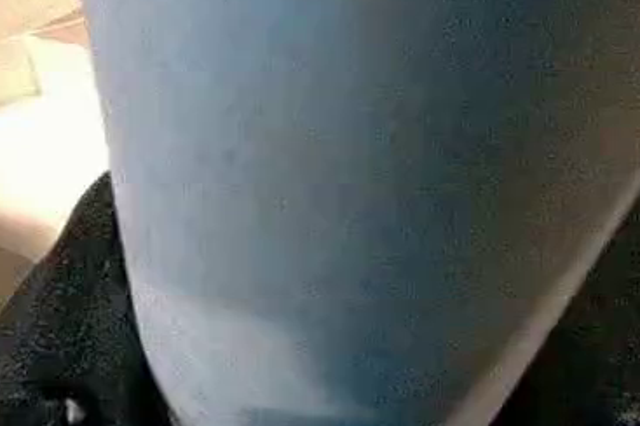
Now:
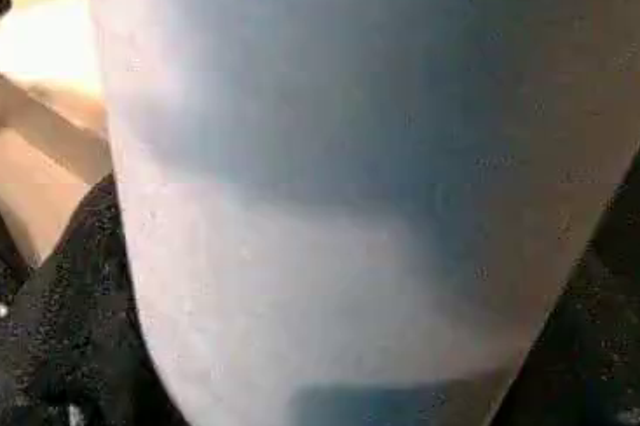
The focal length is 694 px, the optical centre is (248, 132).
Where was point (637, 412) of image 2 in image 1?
on the gripper
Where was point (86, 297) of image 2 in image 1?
on the gripper
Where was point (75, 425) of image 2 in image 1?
on the gripper
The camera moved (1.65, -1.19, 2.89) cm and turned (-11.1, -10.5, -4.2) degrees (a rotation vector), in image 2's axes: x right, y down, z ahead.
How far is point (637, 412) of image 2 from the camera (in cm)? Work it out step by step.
In image 1: it moves with the camera, so can't triangulate
Depth ≈ 6.6 cm
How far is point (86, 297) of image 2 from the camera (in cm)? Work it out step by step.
In image 1: it moves with the camera, so can't triangulate
Depth ≈ 7.7 cm
